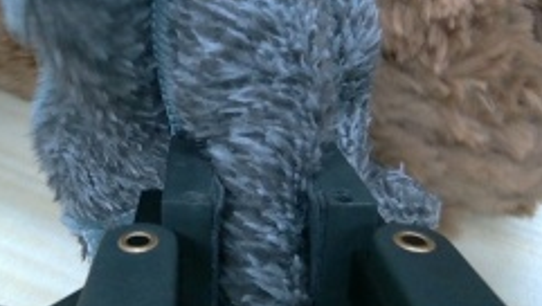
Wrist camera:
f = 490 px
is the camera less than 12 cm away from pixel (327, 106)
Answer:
yes
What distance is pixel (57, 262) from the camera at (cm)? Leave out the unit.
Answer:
17.3
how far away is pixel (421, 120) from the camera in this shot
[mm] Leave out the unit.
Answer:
151
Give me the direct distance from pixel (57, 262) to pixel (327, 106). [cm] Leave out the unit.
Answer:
13.0
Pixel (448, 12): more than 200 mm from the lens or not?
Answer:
no
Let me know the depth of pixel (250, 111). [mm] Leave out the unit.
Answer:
84
